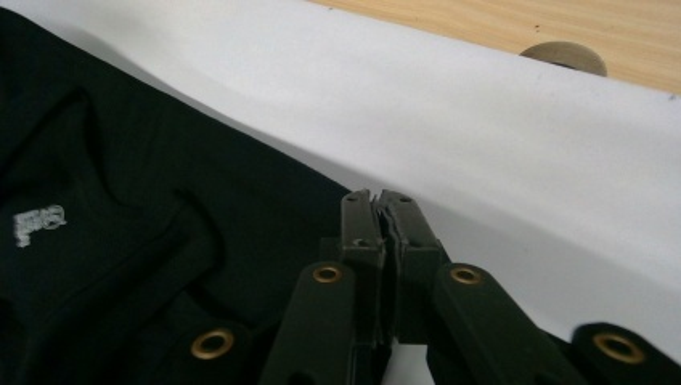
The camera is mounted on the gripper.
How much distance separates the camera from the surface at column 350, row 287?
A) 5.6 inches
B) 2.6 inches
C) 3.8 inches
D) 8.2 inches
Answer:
B
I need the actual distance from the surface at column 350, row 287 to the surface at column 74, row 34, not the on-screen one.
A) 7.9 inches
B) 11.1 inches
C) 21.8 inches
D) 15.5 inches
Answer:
D
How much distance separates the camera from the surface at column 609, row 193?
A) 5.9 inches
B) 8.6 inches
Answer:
A
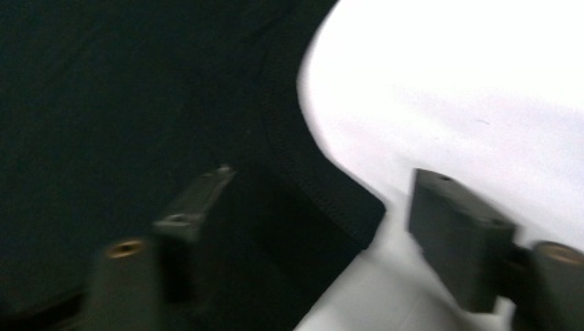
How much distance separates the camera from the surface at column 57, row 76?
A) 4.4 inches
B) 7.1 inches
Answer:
B
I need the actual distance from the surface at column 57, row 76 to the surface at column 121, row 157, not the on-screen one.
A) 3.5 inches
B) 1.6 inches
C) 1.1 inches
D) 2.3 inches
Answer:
A
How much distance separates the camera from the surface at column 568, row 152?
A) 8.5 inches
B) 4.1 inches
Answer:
B
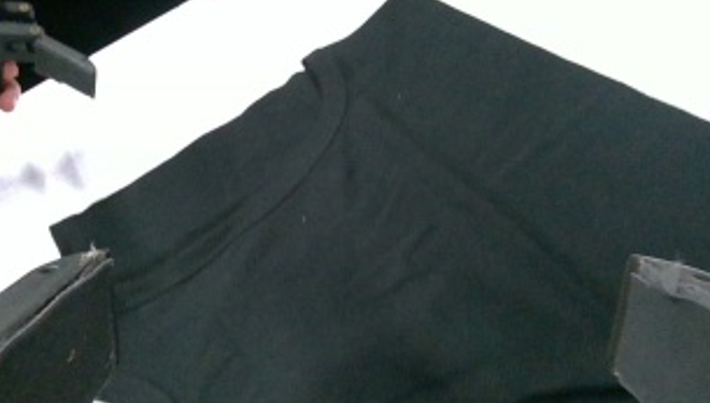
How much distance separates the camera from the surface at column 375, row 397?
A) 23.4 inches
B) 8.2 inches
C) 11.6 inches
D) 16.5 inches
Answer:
B
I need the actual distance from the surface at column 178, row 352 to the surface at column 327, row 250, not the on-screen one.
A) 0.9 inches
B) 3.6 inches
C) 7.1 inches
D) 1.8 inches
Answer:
B
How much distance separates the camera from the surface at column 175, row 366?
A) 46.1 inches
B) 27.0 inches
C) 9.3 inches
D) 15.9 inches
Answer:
C
